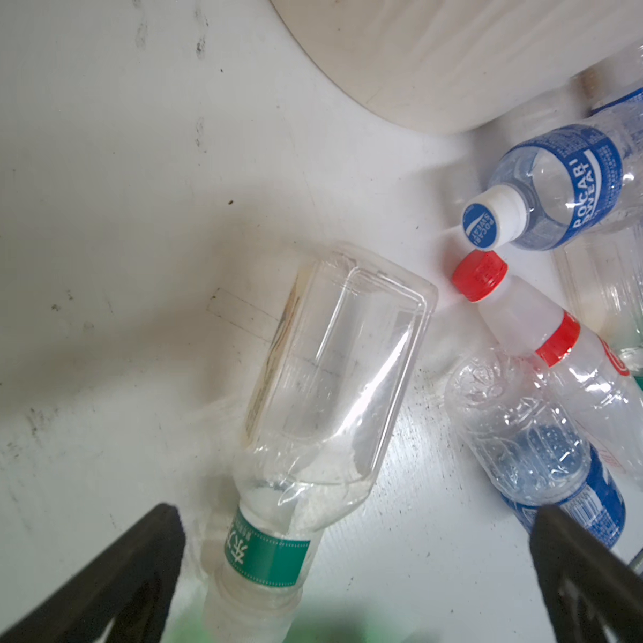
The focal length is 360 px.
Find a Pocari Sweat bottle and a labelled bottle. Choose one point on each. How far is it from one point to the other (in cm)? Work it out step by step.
Pocari Sweat bottle: at (543, 467), depth ≈ 19.2 cm
Labelled bottle: at (590, 168), depth ≈ 19.6 cm
Offset across the image ≈ 15.4 cm
Depth offset = 19.6 - 19.2 = 0.4 cm
Total distance = √(offset across the image² + depth offset²) = √(15.4² + 0.4²) = 15.4 cm
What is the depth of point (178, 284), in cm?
16.5
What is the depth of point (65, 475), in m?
0.148
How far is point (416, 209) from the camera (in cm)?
21.9
